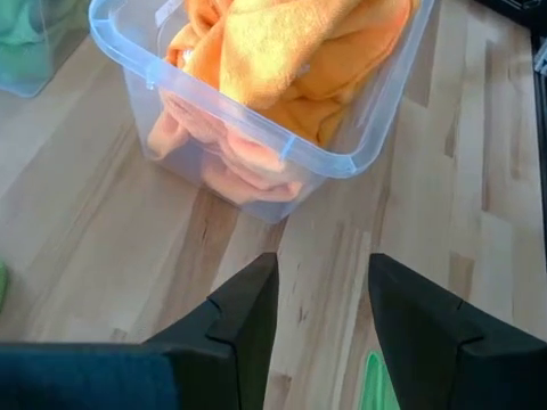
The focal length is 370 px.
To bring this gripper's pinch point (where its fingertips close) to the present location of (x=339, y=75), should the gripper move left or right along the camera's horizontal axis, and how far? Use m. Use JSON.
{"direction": "right", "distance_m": 0.033}

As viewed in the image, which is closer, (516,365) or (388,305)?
(516,365)

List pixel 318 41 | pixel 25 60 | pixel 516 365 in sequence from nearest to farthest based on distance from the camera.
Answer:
pixel 516 365, pixel 318 41, pixel 25 60

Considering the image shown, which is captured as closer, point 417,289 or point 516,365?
point 516,365

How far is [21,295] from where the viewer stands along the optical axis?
27.4 centimetres

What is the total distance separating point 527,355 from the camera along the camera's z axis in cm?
4.5

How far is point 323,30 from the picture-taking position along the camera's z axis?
22.9 cm

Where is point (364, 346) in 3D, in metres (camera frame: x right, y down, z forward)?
(0.081, 0.126, 0.322)

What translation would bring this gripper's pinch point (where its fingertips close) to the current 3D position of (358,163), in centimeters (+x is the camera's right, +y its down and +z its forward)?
(3.4, -4.4, 10.7)

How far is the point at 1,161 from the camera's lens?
308 mm

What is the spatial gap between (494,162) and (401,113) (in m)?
0.139

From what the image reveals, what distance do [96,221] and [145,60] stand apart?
0.511 ft

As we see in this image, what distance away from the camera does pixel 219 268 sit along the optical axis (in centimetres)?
31.9

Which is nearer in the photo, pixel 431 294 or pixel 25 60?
pixel 431 294

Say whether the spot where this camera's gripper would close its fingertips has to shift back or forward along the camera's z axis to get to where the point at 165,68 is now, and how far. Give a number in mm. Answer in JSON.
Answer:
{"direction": "forward", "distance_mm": 100}

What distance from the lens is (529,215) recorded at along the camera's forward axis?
438mm

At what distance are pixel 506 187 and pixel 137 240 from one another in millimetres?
431

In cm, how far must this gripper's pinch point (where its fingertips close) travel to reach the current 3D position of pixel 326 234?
25.2

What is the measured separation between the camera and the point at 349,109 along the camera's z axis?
0.295 metres

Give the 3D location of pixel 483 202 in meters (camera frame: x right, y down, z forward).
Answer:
(0.252, -0.003, 0.427)

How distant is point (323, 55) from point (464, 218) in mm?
259

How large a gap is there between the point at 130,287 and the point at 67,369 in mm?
280

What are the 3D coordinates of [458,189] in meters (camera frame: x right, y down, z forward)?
(0.219, -0.018, 0.424)

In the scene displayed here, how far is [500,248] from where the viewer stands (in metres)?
0.406

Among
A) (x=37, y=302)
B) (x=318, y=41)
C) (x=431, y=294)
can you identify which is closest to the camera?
(x=431, y=294)

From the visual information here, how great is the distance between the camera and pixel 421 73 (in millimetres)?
487

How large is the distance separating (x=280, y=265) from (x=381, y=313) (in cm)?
24.3
